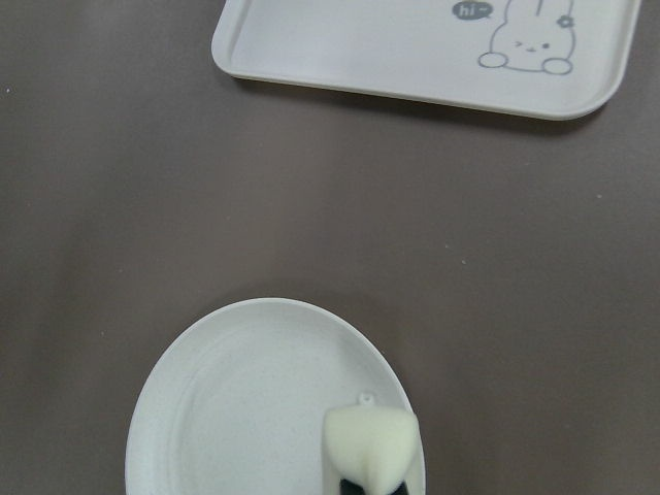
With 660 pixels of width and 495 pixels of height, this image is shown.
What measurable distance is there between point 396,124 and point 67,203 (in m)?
0.30

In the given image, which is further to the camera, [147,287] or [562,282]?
[147,287]

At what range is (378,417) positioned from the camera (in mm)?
156

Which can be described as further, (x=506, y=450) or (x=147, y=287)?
(x=147, y=287)

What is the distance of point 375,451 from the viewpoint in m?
0.14

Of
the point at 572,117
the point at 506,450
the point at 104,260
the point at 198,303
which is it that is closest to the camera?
the point at 506,450

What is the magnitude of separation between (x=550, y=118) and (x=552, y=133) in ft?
0.03

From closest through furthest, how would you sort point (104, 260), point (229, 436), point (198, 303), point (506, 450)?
point (506, 450) → point (229, 436) → point (198, 303) → point (104, 260)

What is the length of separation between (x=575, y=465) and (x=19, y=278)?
45.5 cm

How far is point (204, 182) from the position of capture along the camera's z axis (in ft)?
1.26

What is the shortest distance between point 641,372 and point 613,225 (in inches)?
3.33

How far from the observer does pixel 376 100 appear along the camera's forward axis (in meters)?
0.35

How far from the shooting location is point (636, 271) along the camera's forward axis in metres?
0.27

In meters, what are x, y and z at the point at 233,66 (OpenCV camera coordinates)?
(-0.081, -0.150, 0.397)

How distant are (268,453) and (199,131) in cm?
25.7

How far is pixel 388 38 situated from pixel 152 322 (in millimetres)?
282

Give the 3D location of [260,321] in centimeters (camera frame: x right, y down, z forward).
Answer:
(-4.8, 5.1, 32.3)

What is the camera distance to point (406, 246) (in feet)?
1.05

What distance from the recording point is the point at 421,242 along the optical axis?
31.6 centimetres

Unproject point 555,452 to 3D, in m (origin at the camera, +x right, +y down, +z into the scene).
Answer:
(0.124, 0.114, 0.264)

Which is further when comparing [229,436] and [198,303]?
[198,303]

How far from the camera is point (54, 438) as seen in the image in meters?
0.37

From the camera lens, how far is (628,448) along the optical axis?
9.99 inches
